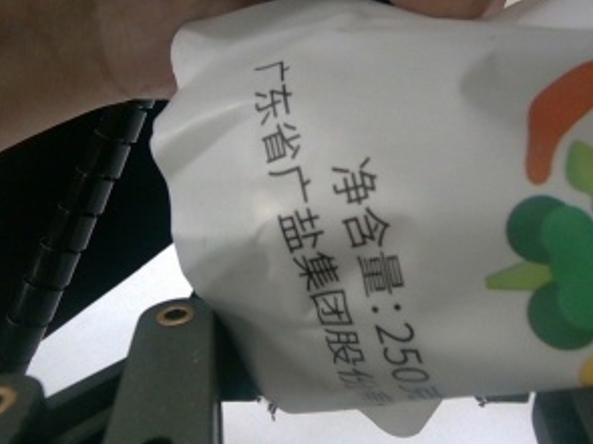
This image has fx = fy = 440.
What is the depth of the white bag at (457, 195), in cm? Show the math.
Real span ≈ 6.0 cm
Opposite edges: (445, 20), (471, 395)
Span in the image = √((471 - 445)² + (395 - 20)²) = 376 px
Distance = focal length · real span / span in the image = 440 · 6.0 / 376 = 7.0 cm
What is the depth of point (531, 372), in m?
0.06
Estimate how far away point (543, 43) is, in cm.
6.8
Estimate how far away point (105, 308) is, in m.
0.42
